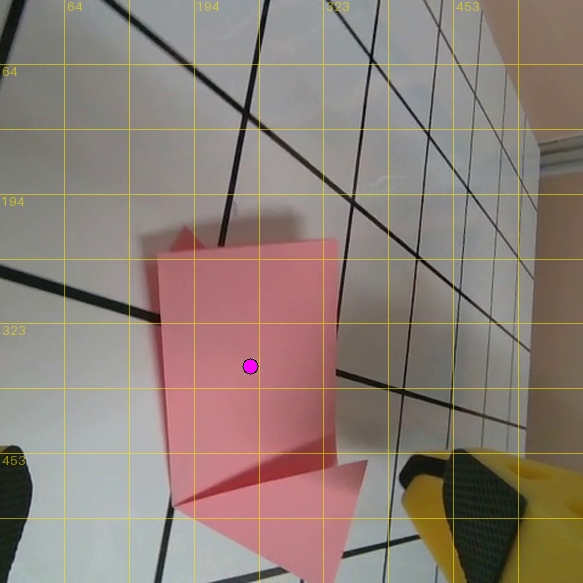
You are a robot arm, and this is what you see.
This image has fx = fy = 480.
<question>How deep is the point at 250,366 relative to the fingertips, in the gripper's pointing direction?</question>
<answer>Looks like 10 cm.</answer>
